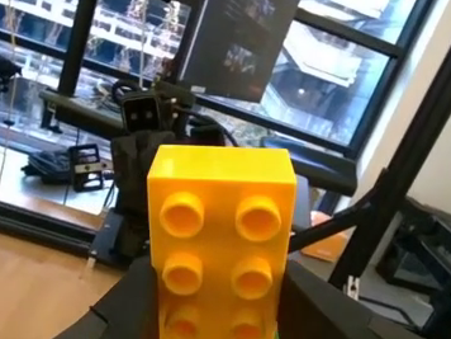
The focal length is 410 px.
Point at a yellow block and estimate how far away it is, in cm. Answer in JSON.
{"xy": [221, 187], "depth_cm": 8.8}
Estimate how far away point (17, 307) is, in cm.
52.9
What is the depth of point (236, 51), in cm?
104.3
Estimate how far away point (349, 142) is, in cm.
345.4
